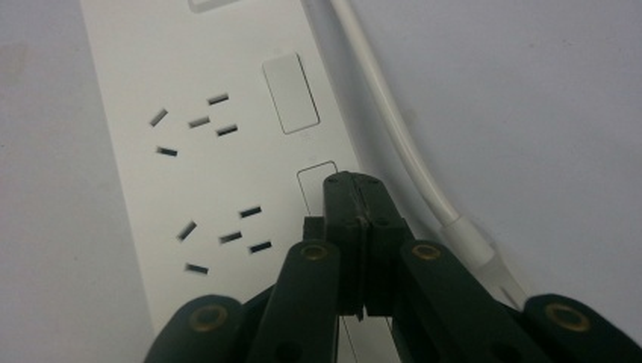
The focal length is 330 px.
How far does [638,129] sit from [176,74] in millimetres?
188

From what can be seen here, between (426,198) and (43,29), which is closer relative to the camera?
(426,198)

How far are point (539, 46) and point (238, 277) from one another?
0.522 feet

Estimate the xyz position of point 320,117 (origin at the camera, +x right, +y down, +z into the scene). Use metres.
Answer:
(0.000, -0.023, 0.118)

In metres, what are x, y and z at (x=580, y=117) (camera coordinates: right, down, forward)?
(0.110, -0.027, 0.138)

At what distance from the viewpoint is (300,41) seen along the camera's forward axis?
0.123m

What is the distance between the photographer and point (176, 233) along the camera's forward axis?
0.377 ft

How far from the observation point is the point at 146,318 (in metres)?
0.133

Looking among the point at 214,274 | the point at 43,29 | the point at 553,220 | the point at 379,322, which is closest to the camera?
the point at 379,322

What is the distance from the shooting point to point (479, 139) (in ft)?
0.455

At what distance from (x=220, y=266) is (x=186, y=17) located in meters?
0.096

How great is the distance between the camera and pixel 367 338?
0.285 ft

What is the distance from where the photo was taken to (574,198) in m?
0.133

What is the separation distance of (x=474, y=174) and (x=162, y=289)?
0.417 feet

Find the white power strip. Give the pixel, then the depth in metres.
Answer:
[205, 152], 0.119 metres

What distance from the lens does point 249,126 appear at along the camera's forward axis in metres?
0.119

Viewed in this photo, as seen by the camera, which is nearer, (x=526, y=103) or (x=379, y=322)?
(x=379, y=322)

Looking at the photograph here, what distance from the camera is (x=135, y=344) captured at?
0.432 feet
